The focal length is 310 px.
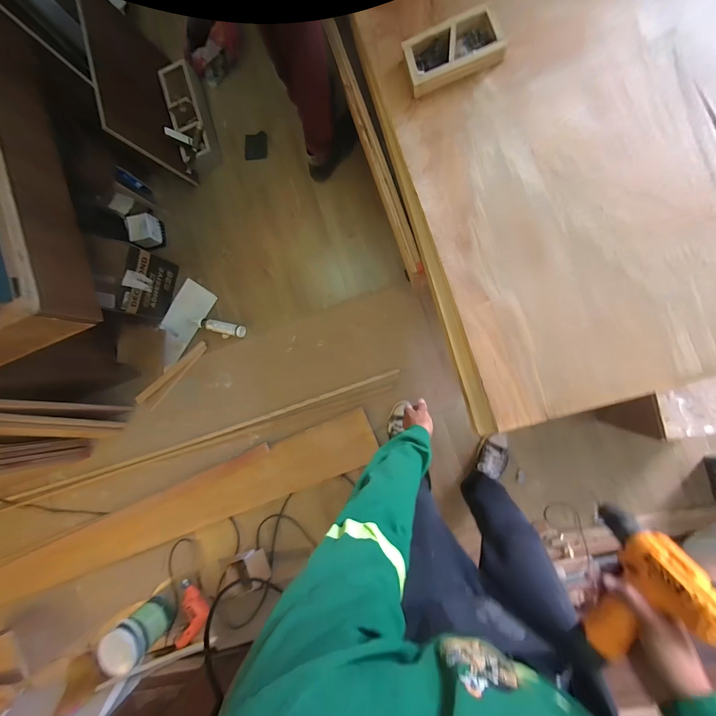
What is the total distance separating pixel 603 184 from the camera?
2.186 ft

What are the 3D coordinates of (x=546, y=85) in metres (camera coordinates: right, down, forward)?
(0.422, -0.612, 0.692)

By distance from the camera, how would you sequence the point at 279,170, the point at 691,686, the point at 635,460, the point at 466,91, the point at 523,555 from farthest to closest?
the point at 279,170, the point at 635,460, the point at 466,91, the point at 523,555, the point at 691,686

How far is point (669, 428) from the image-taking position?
0.795 meters

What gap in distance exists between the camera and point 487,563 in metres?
0.674

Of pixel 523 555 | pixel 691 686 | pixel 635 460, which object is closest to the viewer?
pixel 691 686

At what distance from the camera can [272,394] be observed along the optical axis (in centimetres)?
131.7

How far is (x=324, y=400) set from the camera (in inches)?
51.92

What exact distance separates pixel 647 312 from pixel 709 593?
509 millimetres

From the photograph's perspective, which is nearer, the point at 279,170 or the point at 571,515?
the point at 571,515

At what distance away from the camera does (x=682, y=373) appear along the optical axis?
2.089 feet

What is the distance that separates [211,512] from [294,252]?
123.5 cm

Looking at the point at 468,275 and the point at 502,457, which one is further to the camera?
the point at 502,457

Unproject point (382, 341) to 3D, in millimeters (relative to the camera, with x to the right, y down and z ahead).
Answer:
(101, -68, 1284)

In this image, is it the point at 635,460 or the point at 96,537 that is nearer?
the point at 635,460

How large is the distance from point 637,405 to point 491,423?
1.611ft

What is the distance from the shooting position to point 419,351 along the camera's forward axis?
1.236 meters

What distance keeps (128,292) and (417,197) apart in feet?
3.803

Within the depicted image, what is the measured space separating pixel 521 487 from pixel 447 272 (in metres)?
0.875

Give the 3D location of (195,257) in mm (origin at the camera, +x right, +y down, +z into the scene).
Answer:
(-738, -454, 1400)

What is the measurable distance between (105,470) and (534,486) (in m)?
2.179

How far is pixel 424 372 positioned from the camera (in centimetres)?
122.9

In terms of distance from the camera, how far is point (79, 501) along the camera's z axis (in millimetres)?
1664
